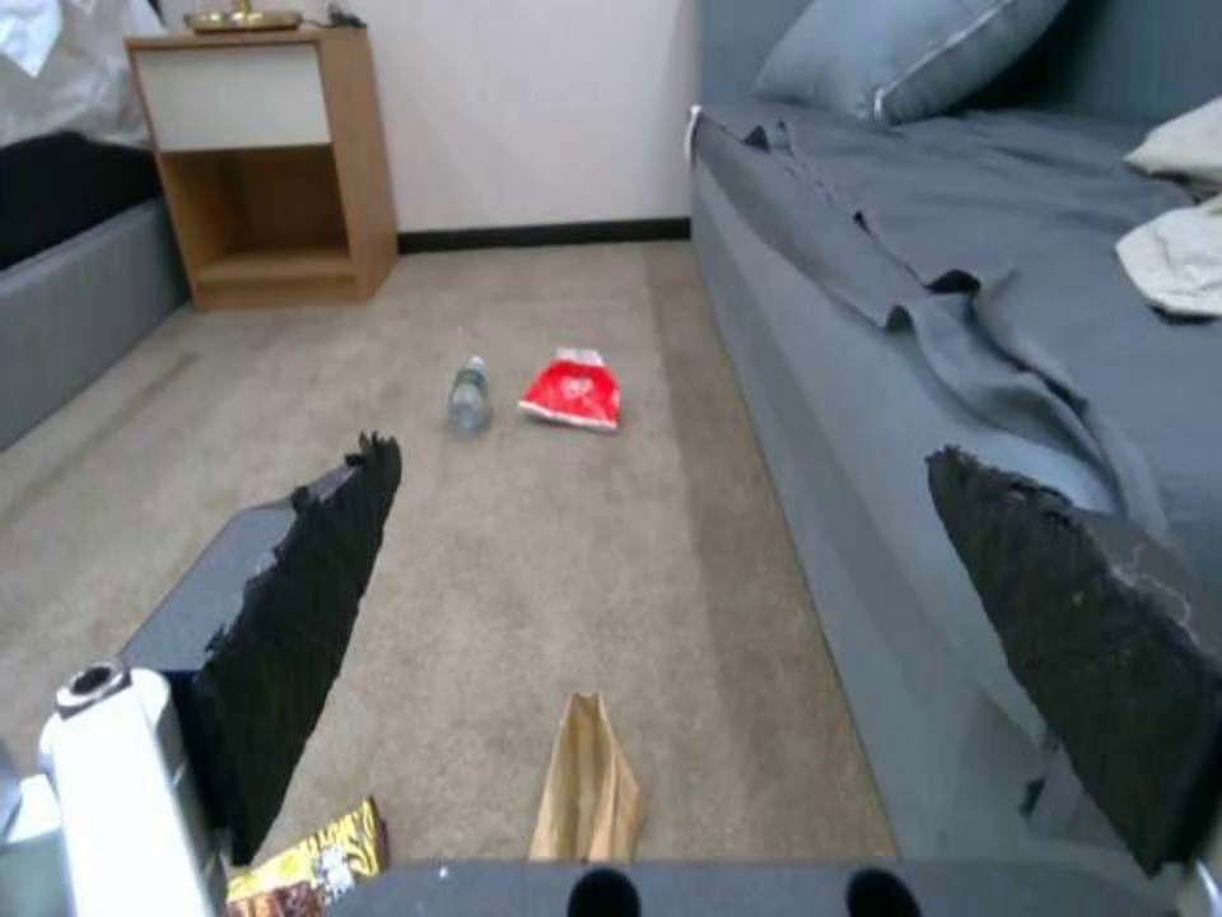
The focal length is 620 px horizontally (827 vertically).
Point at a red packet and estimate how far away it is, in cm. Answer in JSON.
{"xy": [574, 392], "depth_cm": 101.7}
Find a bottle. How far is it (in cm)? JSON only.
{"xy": [469, 396], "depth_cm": 99.2}
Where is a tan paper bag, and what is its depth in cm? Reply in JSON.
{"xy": [592, 810], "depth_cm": 50.7}
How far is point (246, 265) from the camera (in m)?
1.507
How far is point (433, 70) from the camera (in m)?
1.590
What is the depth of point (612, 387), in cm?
102.1
